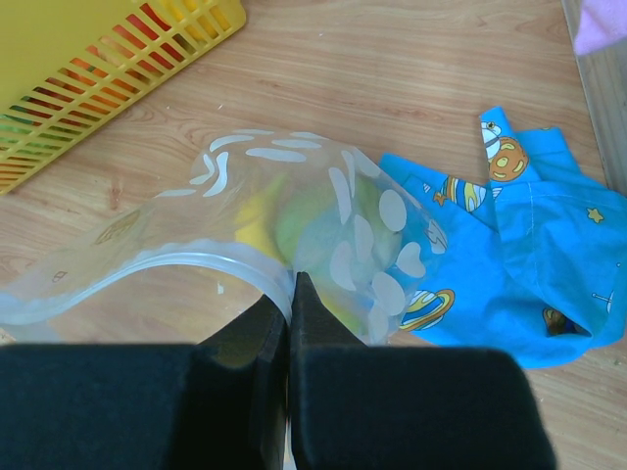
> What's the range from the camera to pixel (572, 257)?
roughly 267 millimeters
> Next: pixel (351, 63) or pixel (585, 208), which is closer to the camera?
pixel (585, 208)
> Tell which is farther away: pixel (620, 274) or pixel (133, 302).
pixel (133, 302)
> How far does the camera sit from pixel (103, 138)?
roughly 443 millimeters
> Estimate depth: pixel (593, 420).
roughly 306 millimeters
